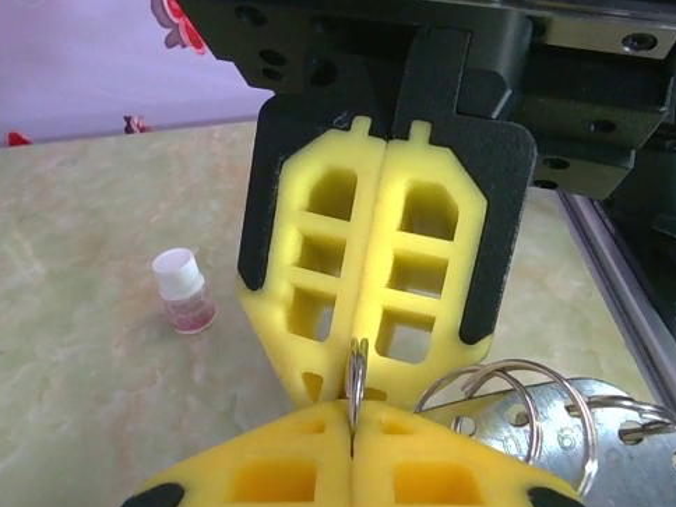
Answer: to be horizontally centred in the photo, the small white-capped bottle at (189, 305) moves right.
Horizontal centring requires the small white cap at (180, 278) to move toward the right.
